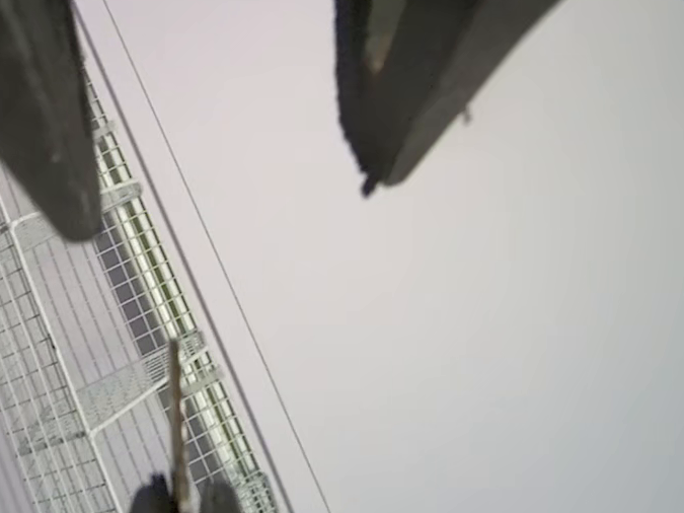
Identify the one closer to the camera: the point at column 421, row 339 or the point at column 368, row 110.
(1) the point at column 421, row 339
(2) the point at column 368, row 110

(2)

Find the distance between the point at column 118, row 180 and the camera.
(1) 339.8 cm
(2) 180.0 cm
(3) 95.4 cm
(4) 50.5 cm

(4)

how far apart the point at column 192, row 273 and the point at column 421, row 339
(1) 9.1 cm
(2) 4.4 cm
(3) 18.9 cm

(3)

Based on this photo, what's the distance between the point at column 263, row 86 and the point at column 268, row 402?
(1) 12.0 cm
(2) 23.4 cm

(2)

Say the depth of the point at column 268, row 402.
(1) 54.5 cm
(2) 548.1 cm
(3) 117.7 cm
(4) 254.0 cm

(1)

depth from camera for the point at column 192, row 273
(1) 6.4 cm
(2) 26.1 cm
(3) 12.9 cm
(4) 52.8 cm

(4)

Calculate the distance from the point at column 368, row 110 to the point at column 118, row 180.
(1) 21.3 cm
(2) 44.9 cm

(2)

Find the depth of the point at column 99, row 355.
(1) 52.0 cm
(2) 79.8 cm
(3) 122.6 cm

(1)

